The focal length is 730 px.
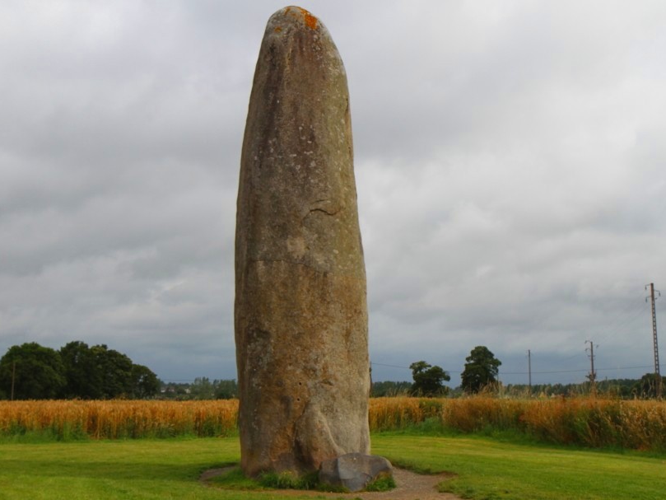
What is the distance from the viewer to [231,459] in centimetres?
1280

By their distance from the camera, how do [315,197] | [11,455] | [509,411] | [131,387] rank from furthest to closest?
[131,387] > [509,411] > [11,455] > [315,197]

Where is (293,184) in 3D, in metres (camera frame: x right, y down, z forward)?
(-0.56, -0.92, 10.27)

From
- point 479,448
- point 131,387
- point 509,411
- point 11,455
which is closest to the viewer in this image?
point 11,455

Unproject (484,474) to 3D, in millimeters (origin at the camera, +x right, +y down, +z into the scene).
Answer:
(2228, 3296, 10808)

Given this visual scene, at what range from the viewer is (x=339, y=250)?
10.3 meters

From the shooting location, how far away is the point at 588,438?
58.3 feet

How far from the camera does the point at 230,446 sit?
16.4m

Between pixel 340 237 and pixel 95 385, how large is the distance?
4002 cm

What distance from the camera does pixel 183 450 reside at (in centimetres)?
1526

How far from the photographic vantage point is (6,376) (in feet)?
137

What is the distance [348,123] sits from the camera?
11408mm

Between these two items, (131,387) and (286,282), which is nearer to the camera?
(286,282)

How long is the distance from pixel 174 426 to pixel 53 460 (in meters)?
8.03

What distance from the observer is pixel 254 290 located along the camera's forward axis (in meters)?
10.0

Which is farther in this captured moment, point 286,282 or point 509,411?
point 509,411

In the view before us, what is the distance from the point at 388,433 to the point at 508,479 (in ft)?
39.0

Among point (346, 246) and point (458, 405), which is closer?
point (346, 246)

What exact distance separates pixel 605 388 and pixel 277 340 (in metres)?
13.9

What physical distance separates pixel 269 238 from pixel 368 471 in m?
3.38

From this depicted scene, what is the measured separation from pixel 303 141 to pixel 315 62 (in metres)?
1.37

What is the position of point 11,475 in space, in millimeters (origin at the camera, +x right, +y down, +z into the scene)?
(-4490, 3153, 10105)

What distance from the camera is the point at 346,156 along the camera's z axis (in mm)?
11016
